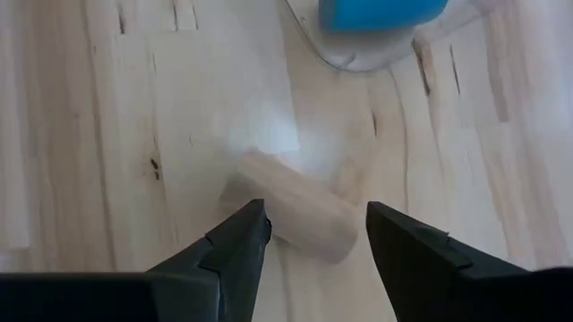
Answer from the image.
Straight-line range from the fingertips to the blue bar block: 4 in.
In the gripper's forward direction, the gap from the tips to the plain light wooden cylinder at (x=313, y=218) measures 1 in.
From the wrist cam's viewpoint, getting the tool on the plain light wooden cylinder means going down.
